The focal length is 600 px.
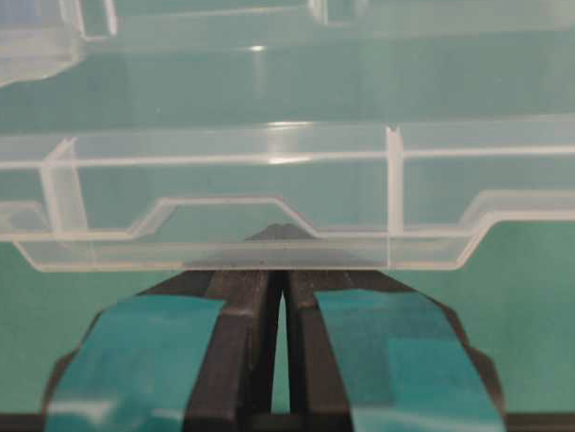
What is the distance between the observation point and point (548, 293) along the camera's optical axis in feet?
1.191

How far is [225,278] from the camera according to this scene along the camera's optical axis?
0.104 meters

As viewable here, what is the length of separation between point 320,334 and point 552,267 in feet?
1.043

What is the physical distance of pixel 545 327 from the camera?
0.369 metres

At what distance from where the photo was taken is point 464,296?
1.191ft

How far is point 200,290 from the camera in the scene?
0.323 ft

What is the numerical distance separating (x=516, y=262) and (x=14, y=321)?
0.982ft

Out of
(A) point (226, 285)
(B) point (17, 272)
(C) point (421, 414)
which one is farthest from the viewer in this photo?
(B) point (17, 272)

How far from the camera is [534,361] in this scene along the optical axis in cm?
37.7

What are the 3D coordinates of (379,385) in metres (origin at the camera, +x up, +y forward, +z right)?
(-0.019, 0.068, 0.010)

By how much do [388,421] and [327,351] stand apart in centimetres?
1.5

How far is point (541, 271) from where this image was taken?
35.9 cm

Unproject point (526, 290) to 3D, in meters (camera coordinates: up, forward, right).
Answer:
(-0.044, 0.362, 0.143)

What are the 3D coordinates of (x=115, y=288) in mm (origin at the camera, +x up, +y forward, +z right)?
(-42, 346, -100)

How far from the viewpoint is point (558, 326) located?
0.370 meters

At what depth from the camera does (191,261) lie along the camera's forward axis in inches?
4.43

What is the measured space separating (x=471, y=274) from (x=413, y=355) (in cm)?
30.0

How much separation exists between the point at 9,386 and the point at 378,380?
358 millimetres

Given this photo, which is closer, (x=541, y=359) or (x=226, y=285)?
(x=226, y=285)

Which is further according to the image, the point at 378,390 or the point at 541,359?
the point at 541,359

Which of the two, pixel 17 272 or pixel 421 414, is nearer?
pixel 421 414

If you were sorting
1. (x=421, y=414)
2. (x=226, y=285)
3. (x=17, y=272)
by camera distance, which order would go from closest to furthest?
(x=421, y=414) < (x=226, y=285) < (x=17, y=272)
